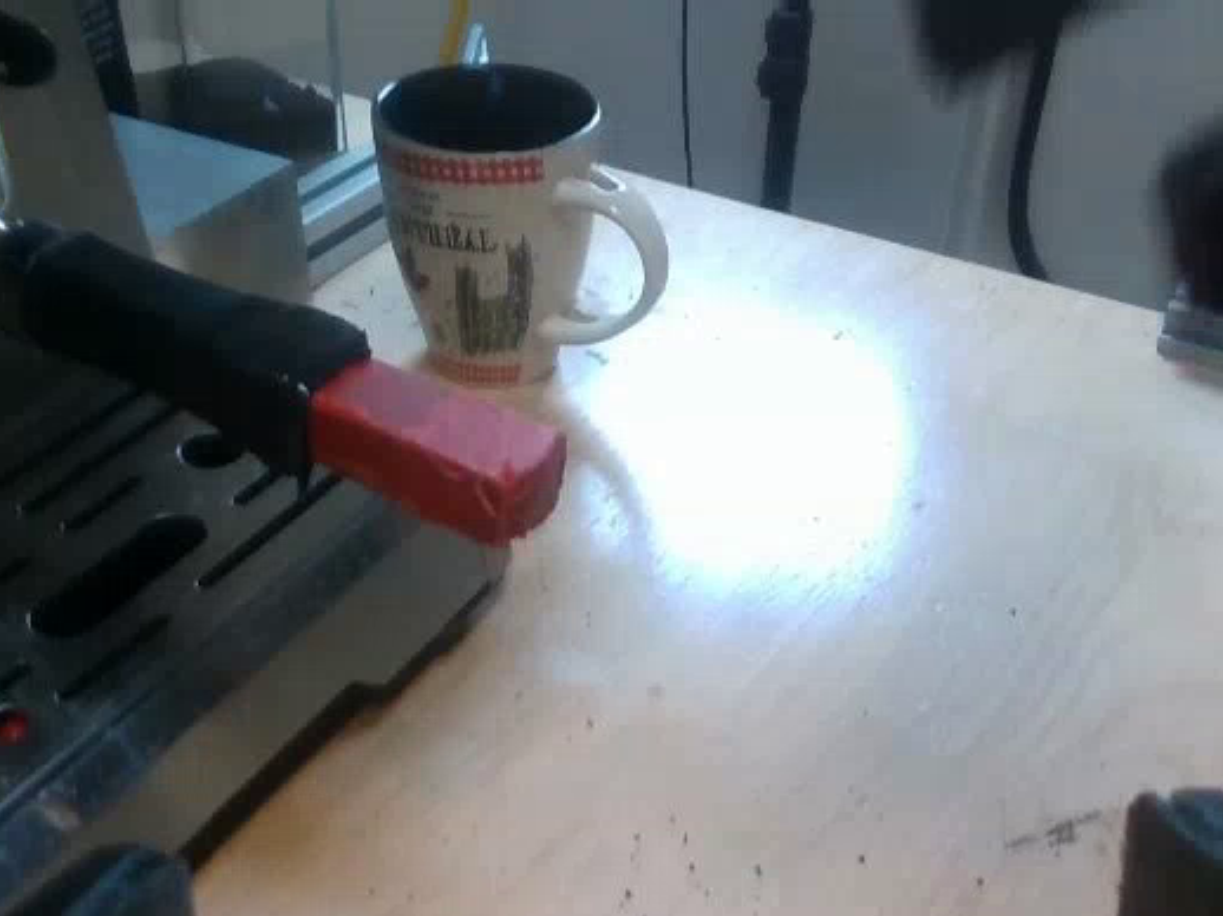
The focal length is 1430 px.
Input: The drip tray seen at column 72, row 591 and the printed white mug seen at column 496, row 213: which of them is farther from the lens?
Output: the printed white mug
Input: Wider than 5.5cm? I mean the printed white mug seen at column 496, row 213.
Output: yes
